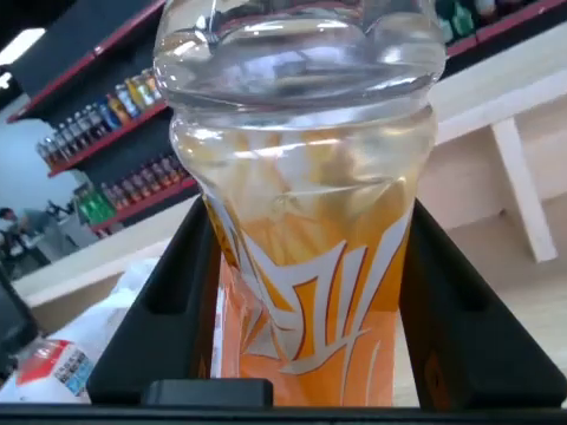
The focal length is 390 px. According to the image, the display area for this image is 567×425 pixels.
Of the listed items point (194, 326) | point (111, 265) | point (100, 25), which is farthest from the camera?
point (100, 25)

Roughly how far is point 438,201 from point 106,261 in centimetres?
46.2

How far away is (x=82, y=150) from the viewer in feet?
6.199

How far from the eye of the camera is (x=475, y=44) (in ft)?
4.930

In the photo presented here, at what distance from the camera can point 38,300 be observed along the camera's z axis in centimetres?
60.9

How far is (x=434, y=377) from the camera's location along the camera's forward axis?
8.3 centimetres

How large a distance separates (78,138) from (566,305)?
2.020 metres

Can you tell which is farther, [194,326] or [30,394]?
[30,394]

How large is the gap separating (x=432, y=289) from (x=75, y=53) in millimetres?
2019

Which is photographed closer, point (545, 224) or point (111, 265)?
point (545, 224)

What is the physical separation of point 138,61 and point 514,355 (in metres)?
1.889

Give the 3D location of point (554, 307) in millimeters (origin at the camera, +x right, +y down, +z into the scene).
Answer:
(238, 84, 344)

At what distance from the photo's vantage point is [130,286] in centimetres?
43.3

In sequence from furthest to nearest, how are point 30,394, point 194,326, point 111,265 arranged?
point 111,265, point 30,394, point 194,326

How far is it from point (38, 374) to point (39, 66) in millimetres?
1853

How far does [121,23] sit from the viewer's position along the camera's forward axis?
162.1cm

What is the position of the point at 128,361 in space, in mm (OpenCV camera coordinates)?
(-29, 28, 70)

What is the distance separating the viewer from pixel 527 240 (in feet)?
1.266

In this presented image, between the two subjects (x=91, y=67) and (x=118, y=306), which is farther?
(x=91, y=67)

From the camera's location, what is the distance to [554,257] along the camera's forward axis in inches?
15.18

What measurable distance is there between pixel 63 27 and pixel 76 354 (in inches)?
70.33

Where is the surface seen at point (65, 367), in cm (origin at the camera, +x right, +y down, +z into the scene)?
(-20.6, 14.7, 35.9)

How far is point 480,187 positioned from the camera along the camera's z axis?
18.54 inches
